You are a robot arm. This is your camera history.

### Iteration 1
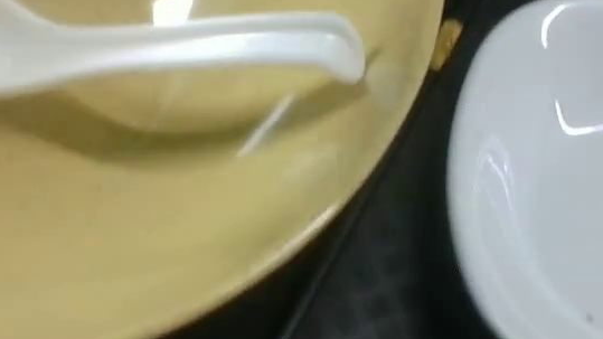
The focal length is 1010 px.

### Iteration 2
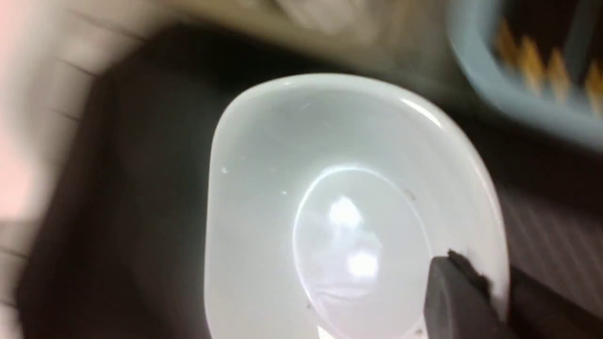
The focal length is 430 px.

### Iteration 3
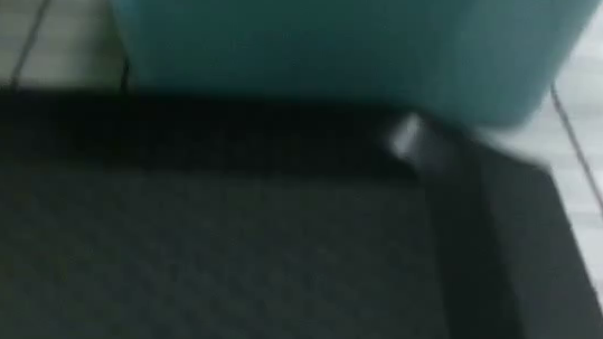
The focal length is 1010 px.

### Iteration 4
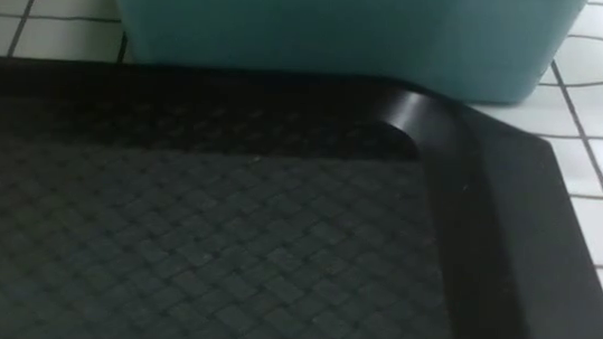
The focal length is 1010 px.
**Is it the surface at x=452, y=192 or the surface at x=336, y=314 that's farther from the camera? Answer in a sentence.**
The surface at x=452, y=192 is farther.

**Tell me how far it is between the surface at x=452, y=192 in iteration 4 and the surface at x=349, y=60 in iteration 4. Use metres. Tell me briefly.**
~0.078 m

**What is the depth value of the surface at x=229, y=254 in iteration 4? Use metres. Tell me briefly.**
0.347 m, roughly.

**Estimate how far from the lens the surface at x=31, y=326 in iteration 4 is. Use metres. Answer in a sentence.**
The surface at x=31, y=326 in iteration 4 sits about 0.313 m away.

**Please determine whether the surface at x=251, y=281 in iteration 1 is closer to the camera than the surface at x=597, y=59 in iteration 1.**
Yes

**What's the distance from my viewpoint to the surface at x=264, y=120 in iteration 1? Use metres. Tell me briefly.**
Close to 0.265 m.

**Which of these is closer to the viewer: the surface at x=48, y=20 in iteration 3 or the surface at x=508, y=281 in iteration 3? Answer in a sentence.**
The nearer one is the surface at x=508, y=281 in iteration 3.

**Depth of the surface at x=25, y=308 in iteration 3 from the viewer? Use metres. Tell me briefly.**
Roughly 0.328 m from the viewpoint.

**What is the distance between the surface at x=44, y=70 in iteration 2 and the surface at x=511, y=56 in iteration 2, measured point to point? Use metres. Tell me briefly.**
Straight line: 0.288 m.

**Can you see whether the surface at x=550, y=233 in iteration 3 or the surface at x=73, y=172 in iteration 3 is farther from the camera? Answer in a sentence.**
That would be the surface at x=73, y=172 in iteration 3.

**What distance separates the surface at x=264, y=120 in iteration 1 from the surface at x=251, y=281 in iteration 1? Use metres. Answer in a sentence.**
The distance is about 0.075 m.

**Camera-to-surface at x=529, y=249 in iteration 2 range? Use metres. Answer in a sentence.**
It's roughly 0.273 m from the lens.

